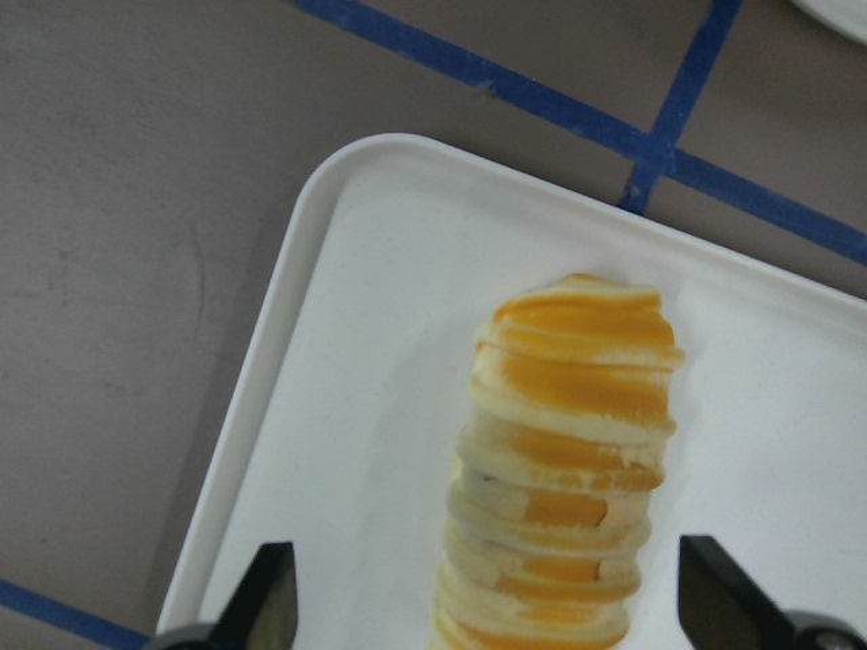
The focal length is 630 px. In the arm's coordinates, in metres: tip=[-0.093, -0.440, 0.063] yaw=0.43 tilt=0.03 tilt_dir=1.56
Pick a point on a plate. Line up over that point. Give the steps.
Plate: pixel (416, 233)
Going straight down, the gripper lands at: (473, 502)
Error right in the image ≈ -0.017 m
Error up in the image ≈ 0.084 m
Image right, in the arm's axes = (cos(yaw), sin(yaw)) = (cos(0.43), sin(0.43)) = (0.909, 0.417)
Image up, in the arm's axes = (-sin(yaw), cos(yaw)) = (-0.417, 0.909)
Move = error right * image right + error up * image up = -0.017 * (0.909, 0.417) + 0.084 * (-0.417, 0.909) = (-0.050, 0.069) m
Goal = tip + move = (-0.093, -0.440) + (-0.050, 0.069) = (-0.143, -0.371) m
Distance to move = sqrt((-0.050)^2 + 0.069^2) = 0.085 m
Lined up before moving (within 0.02 m)? 0.085 >= 0.02, so no
